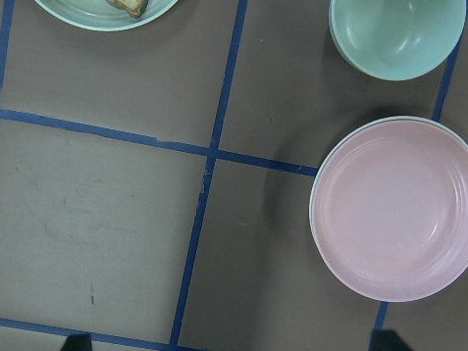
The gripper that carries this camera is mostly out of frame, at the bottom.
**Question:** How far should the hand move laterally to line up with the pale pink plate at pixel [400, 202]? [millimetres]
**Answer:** 225 mm right.

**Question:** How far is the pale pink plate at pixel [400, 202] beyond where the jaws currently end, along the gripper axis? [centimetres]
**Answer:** Approximately 36.9 cm.

